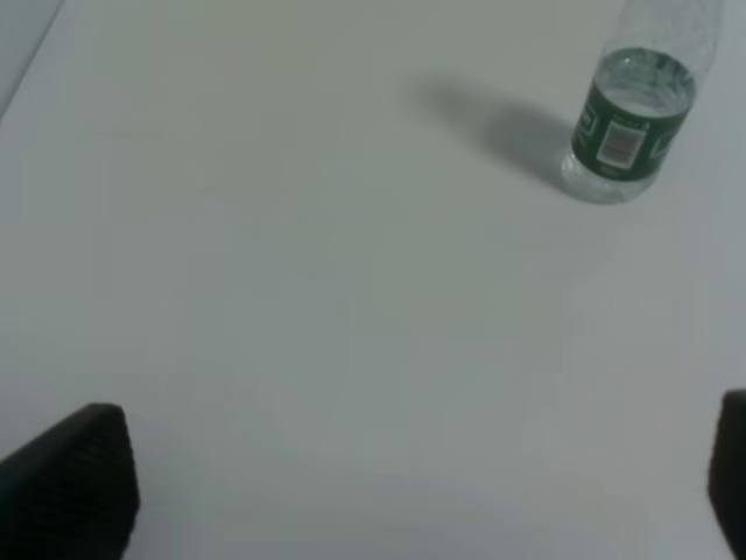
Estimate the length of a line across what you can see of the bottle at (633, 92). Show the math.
Real span ≈ 5.6 cm
Endpoints: (592, 77), (688, 113)
Span in the image = √((688 − 592)² + (113 − 77)²) = 103 px
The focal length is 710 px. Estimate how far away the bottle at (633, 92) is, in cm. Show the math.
Distance from the camera = focal length × real span ÷ span in the image = 710 × 5.6 ÷ 103 = 38.6 cm
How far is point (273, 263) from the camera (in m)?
0.422
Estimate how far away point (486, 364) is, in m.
0.381
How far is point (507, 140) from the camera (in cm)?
49.6
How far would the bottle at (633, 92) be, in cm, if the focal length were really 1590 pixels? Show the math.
Distance from the camera = focal length × real span ÷ span in the image = 1590 × 5.6 ÷ 103 = 86.4 cm
